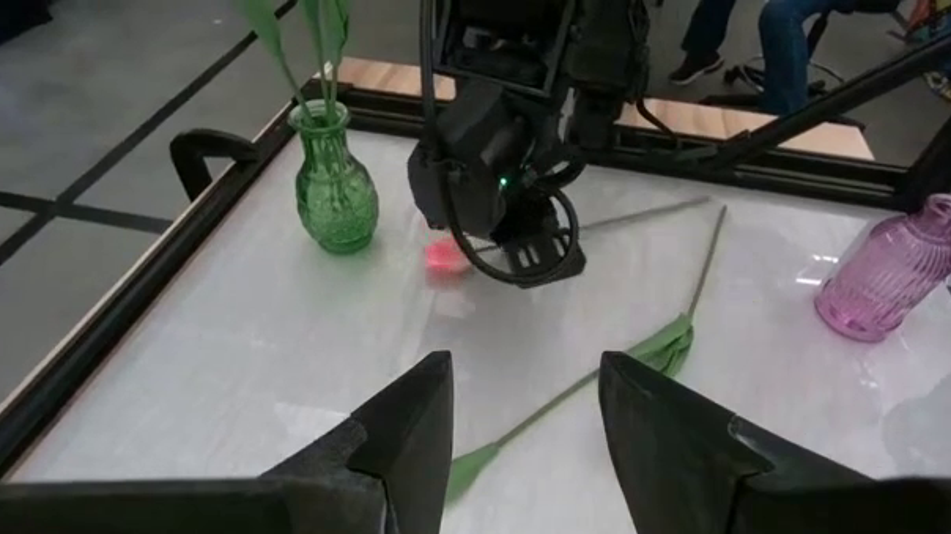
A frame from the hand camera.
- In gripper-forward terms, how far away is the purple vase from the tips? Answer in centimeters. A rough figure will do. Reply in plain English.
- About 28 cm, forward only.
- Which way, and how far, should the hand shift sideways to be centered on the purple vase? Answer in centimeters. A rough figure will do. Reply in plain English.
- Best guess: 32 cm to the right.
